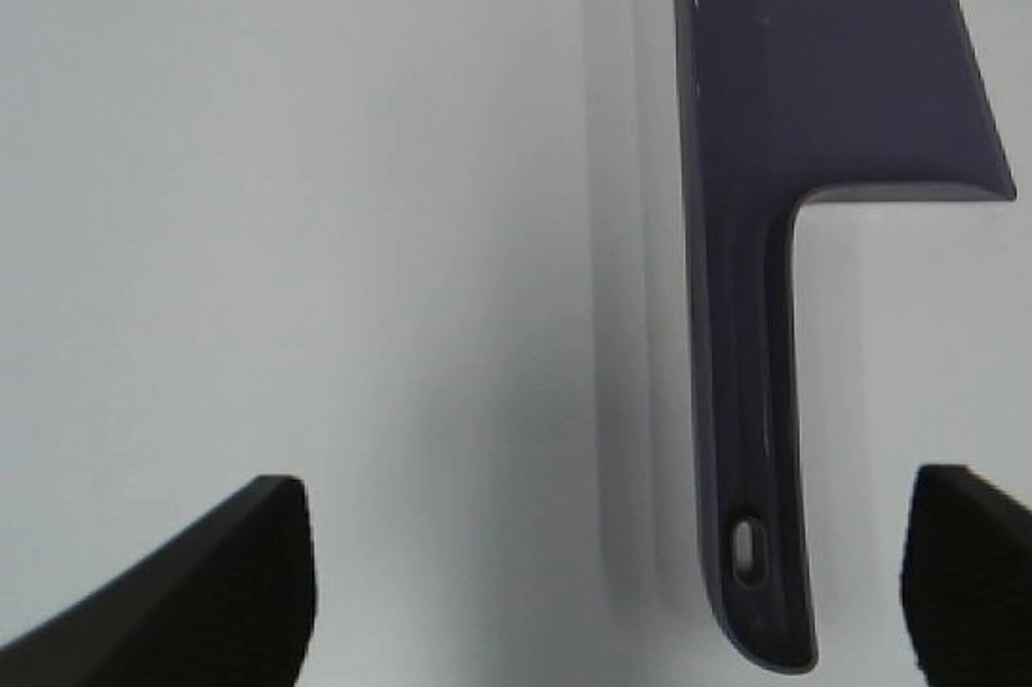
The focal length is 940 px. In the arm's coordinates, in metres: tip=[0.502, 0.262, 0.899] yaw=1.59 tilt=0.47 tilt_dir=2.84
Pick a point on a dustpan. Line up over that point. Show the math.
Dustpan: pixel (817, 48)
Spot straight below the gripper: (504, 435)
Offset right in the picture ≈ 0.110 m
Offset up in the picture ≈ 0.137 m
Picture right, in the arm's axes = (cos(yaw), sin(yaw)) = (cos(1.59), sin(1.59)) = (-0.019, 1.000)
Picture up, in the arm's axes = (-sin(yaw), cos(yaw)) = (-1.000, -0.019)
Move = offset right × picture right + offset up × picture up = 0.110 × (-0.019, 1.000) + 0.137 × (-1.000, -0.019) = (-0.139, 0.107) m
New position = tip + move = (0.502, 0.262) + (-0.139, 0.107) = (0.363, 0.369) m
Length of the move = √((-0.139)² + 0.107²) = 0.175 m
Lined up to begin with (within 0.02 m)? 0.175 ≥ 0.02, so no
